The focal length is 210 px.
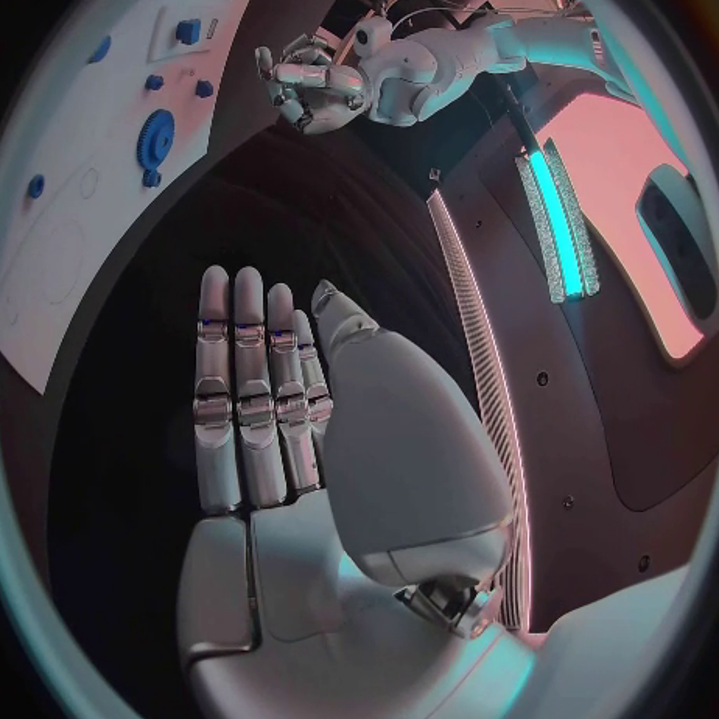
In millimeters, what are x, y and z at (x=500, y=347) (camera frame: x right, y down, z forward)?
(1026, -70, 1332)

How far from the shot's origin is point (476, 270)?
65.40 inches

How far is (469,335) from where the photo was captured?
1509 millimetres

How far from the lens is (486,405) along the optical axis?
1.250 m

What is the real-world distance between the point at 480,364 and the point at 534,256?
31.87 inches

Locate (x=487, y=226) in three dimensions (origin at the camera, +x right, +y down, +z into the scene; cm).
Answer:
(121.4, -100.8, 162.2)

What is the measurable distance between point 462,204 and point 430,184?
72.5 centimetres

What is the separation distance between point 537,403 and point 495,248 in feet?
3.651

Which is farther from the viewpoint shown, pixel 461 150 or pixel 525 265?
pixel 461 150

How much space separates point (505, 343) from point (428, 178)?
214.9 cm

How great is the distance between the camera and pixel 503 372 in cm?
127.1

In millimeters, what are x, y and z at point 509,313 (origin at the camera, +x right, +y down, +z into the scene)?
(1113, -275, 1314)

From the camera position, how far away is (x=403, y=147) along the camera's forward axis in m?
2.049

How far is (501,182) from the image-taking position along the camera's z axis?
1.503m

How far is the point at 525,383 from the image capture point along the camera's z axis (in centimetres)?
111.5

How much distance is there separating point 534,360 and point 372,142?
247.6 cm

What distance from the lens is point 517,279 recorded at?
129.3cm

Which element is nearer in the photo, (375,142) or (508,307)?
(508,307)

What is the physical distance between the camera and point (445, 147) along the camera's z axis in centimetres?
199.3

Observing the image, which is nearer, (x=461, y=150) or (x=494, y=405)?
(x=494, y=405)

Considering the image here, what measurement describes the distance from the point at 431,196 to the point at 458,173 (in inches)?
19.74
